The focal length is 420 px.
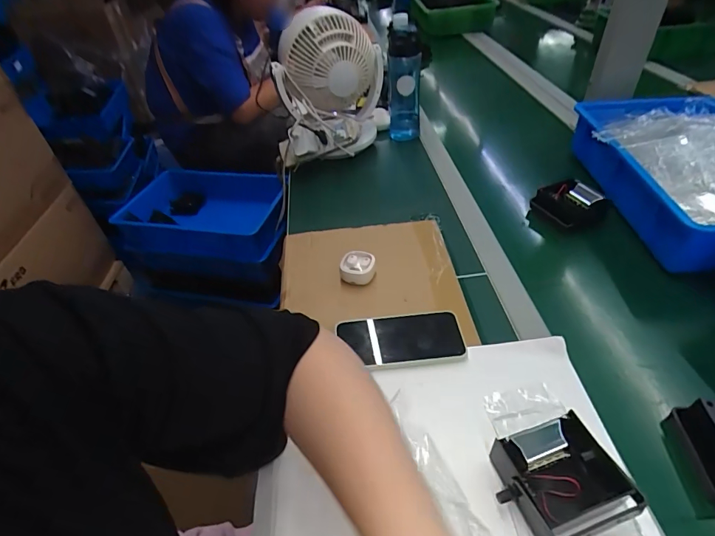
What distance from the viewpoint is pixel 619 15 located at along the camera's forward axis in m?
0.89

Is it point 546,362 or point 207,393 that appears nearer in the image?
point 207,393

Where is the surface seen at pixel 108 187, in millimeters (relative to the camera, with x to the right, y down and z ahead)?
(-1215, -395, 2045)

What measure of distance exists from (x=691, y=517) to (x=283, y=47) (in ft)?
5.54

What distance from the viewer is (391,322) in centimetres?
55.1

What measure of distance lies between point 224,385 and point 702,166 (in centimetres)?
73.7

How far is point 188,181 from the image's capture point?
1.33 metres

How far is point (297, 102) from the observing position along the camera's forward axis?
98.6cm

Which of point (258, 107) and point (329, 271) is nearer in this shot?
point (329, 271)

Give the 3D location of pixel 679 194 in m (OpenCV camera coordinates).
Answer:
(0.482, -0.110, 0.626)

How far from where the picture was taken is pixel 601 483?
36.9 cm

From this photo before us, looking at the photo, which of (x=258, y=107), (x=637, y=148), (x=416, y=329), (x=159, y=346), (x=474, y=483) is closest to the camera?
(x=159, y=346)

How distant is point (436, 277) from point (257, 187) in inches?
31.26

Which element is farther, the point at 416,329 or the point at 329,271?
the point at 329,271

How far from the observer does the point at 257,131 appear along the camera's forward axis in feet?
4.85

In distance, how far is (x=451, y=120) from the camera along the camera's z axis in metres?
2.45

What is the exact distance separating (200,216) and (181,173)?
14.5 centimetres

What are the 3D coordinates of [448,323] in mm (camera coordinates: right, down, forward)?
(118, 72, 542)

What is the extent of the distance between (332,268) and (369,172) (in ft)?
1.16

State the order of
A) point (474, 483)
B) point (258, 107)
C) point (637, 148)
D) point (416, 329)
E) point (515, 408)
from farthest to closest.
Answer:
1. point (258, 107)
2. point (637, 148)
3. point (416, 329)
4. point (515, 408)
5. point (474, 483)

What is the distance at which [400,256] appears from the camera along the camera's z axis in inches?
25.81

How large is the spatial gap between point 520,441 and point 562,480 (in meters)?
0.04

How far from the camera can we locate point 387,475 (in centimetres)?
27.0
